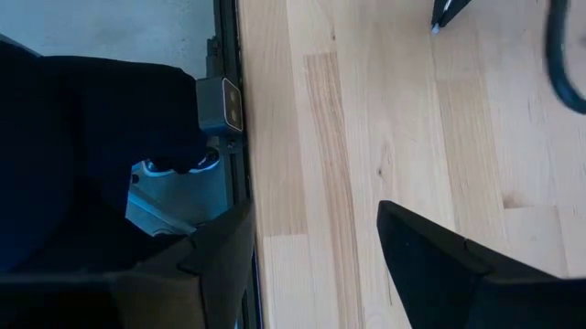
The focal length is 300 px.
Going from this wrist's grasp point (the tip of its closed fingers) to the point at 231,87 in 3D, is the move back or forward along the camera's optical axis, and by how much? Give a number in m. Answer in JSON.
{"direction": "forward", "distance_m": 0.160}

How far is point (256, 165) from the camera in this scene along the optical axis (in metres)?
0.303

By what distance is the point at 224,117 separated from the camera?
250 mm

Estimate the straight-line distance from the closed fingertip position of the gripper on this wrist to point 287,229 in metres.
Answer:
0.193

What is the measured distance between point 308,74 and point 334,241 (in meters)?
0.170

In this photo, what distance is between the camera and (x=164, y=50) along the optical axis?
48.49 inches

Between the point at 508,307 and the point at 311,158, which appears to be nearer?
the point at 508,307

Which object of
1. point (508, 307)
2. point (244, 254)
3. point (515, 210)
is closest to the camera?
point (508, 307)

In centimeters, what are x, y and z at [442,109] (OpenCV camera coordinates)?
(14.8, -5.2, 29.0)

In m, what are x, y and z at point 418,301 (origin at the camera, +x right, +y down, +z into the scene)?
(0.034, 0.037, 0.079)

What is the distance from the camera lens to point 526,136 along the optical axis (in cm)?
28.2

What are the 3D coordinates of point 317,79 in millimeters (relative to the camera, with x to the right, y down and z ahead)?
(26, -85, 303)

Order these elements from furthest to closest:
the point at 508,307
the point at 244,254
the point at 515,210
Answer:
the point at 515,210 → the point at 244,254 → the point at 508,307

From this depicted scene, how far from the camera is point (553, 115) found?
0.281 metres

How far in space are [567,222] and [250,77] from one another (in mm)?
334

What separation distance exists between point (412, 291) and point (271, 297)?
0.781ft

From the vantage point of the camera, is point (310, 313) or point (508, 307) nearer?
point (508, 307)

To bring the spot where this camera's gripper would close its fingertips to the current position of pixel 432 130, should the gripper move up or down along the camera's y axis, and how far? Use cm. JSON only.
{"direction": "up", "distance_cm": 5.0}

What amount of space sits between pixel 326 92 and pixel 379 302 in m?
0.211

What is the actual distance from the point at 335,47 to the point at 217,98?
0.444 ft

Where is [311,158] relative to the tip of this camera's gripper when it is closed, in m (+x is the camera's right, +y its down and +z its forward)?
(0.010, -0.023, 0.189)

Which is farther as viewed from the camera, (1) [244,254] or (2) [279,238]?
(2) [279,238]

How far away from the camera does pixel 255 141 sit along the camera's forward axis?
0.305m

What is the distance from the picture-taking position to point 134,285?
0.039 meters

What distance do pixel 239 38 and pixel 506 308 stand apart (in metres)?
0.322

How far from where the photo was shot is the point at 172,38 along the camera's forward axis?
1232 mm

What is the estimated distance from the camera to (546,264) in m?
0.273
